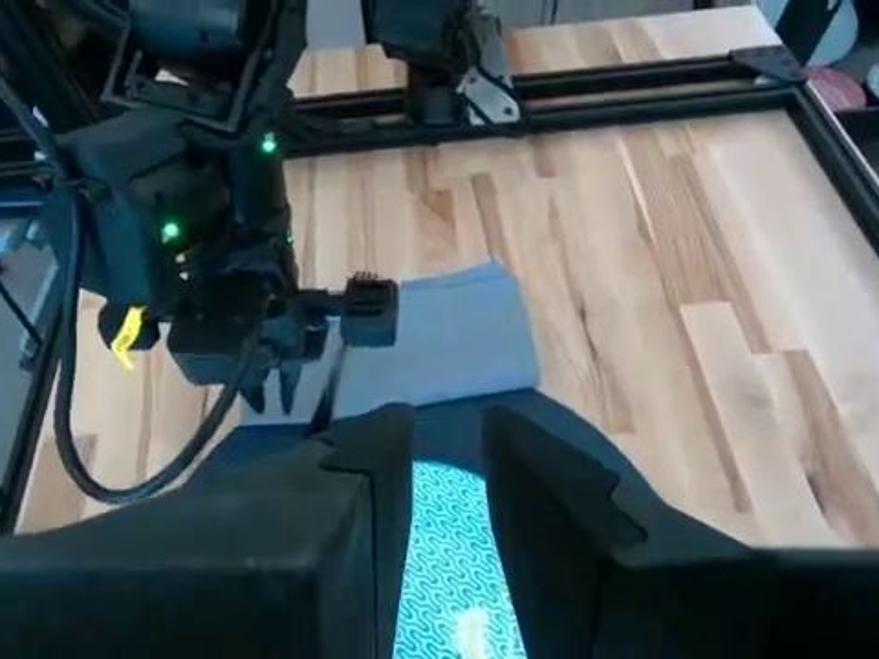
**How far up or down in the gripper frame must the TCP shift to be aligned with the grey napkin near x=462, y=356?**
Down by 5.2 inches

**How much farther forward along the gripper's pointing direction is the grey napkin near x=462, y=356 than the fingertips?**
Approx. 13.8 inches

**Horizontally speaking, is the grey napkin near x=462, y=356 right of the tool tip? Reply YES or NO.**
YES

